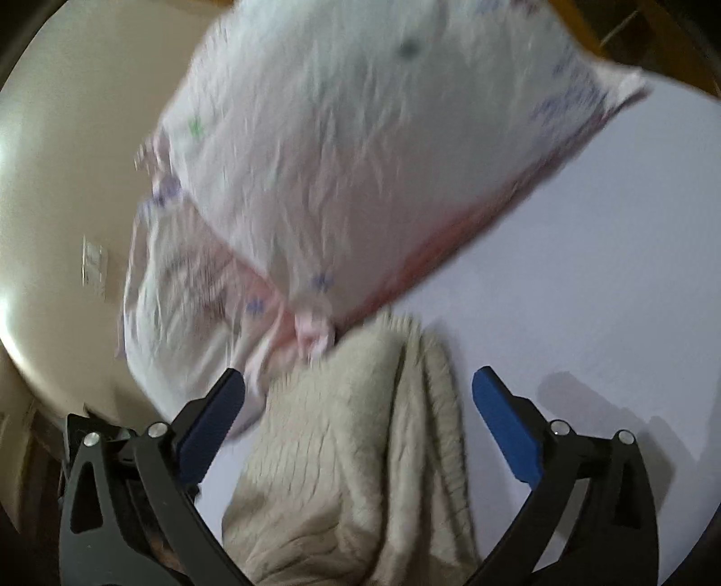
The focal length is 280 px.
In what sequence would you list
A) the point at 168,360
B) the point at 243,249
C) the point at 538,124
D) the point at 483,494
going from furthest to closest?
the point at 168,360, the point at 243,249, the point at 538,124, the point at 483,494

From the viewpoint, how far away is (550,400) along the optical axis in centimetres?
11.3

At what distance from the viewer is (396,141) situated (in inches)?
7.32

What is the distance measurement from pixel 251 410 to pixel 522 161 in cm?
45.2

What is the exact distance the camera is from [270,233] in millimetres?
261

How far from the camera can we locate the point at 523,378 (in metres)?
0.13

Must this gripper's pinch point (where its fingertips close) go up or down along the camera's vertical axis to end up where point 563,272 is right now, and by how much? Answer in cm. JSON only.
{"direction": "up", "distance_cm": 5.1}

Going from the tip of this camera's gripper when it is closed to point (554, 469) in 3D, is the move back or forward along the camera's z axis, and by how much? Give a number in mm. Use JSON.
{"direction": "back", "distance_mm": 81}

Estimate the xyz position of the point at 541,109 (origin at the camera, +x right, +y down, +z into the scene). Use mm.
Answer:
(136, -141, 145)

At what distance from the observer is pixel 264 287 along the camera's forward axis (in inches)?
14.12

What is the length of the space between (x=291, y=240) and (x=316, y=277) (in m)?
0.05

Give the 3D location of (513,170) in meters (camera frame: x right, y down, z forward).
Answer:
(0.124, -0.102, 0.189)

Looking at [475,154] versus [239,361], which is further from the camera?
[239,361]

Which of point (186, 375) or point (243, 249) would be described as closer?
point (243, 249)

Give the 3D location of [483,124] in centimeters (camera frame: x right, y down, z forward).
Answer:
(9.0, -12.7, 16.6)

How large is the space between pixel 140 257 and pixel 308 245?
29.8cm

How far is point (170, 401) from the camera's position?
404 millimetres

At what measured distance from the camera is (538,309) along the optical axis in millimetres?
146

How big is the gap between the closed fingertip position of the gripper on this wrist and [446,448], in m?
0.07

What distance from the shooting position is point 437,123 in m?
0.17

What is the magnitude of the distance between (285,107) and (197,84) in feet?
0.46

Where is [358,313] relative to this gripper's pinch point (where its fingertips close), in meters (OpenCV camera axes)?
(-0.006, -0.016, 0.178)

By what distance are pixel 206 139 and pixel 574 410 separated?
14.26 inches

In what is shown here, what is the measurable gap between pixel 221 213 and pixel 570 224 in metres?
0.33

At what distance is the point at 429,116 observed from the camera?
16.8 centimetres

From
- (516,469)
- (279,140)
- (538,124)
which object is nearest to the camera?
(516,469)
